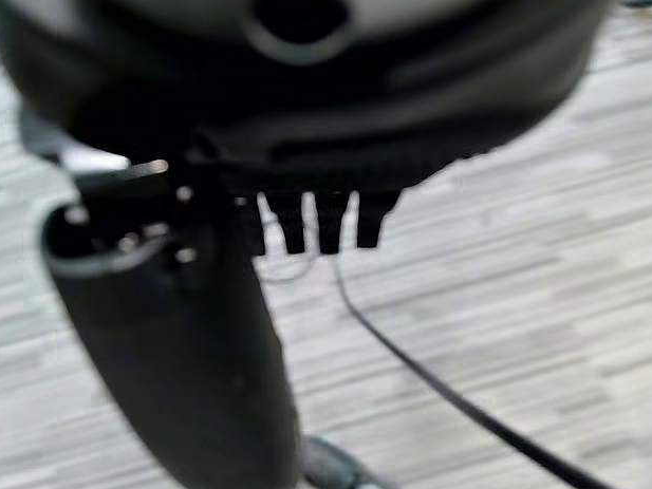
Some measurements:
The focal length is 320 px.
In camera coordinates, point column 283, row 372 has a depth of 8.9 centimeters.
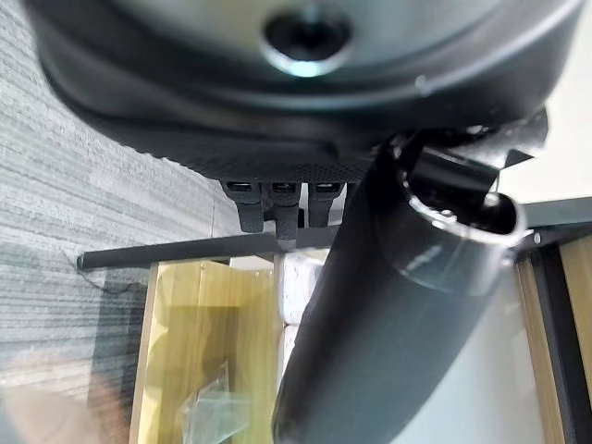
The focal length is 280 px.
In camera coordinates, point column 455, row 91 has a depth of 4.6 centimeters.
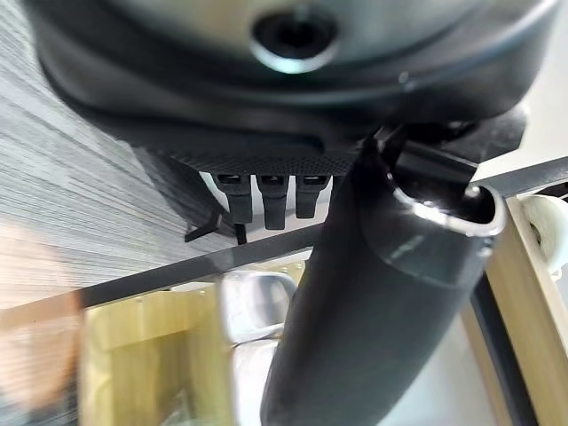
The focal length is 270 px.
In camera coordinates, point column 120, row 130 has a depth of 5.8 centimeters.
